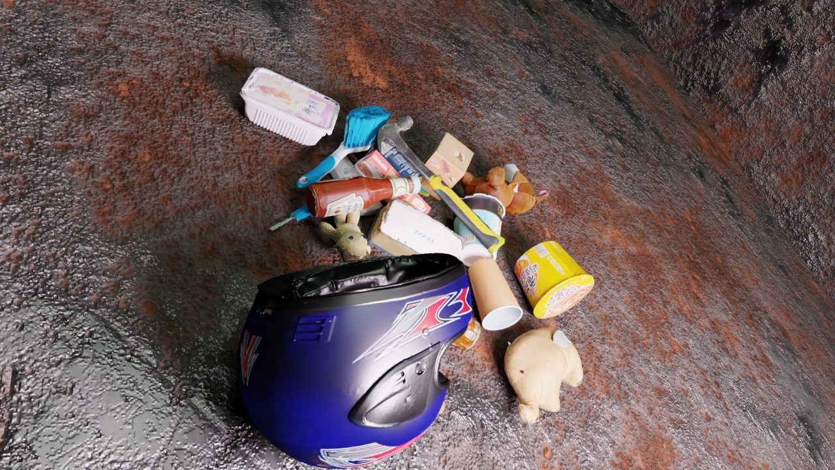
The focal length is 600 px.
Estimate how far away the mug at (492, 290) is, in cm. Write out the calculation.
Edge pixels: (485, 258), (504, 329)
Real size ≈ 13.9 cm
Size in the image = √((504 - 485)² + (329 - 258)²) = 73 px
Depth = focal length × real size / size in the image = 600 × 13.9 / 73 = 114.2 cm
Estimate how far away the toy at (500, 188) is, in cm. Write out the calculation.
Edge pixels: (467, 171), (536, 204)
Real size ≈ 16.6 cm
Size in the image = √((536 - 467)² + (204 - 171)²) = 76 px
Depth = focal length × real size / size in the image = 600 × 16.6 / 76 = 131.1 cm
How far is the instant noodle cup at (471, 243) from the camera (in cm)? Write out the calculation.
Edge pixels: (481, 193), (467, 266)
Real size ≈ 14.9 cm
Size in the image = √((481 - 467)² + (266 - 193)²) = 74 px
Depth = focal length × real size / size in the image = 600 × 14.9 / 74 = 120.8 cm
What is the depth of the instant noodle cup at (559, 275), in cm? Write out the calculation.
Edge pixels: (528, 249), (572, 307)
Real size ≈ 14.8 cm
Size in the image = √((572 - 528)² + (307 - 249)²) = 73 px
Depth = focal length × real size / size in the image = 600 × 14.8 / 73 = 121.6 cm
